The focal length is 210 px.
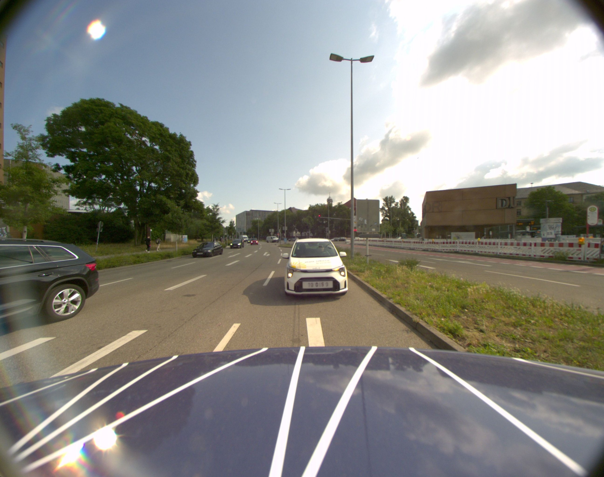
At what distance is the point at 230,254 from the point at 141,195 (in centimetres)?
1552

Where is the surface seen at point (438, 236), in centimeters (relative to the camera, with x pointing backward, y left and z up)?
(-3098, -1982, 60)

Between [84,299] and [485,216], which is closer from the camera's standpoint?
[84,299]

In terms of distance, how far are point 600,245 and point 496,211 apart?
1759 cm

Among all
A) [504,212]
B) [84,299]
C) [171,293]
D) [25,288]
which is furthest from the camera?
[504,212]

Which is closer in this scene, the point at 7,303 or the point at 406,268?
the point at 7,303

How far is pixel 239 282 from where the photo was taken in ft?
27.0

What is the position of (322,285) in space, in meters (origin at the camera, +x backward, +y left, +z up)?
(-4.41, -0.39, -0.94)

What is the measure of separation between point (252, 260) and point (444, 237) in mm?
28351

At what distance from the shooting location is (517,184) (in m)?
24.3

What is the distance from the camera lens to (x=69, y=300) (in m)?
4.33

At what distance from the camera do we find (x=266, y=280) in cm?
823

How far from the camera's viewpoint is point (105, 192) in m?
26.4

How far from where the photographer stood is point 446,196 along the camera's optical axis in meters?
27.4

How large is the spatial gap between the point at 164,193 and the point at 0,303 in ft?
90.6

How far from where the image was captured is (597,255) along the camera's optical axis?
10.3 meters

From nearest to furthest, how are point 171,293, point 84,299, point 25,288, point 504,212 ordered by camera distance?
point 25,288 → point 84,299 → point 171,293 → point 504,212

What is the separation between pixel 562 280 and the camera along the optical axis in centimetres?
772

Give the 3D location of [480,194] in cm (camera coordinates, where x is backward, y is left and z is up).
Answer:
(-2584, -2156, 564)

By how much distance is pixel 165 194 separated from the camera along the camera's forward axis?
3080 centimetres

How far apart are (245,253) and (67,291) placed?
64.0 ft

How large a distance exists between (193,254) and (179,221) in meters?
3.86

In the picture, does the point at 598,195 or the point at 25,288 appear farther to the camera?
the point at 598,195
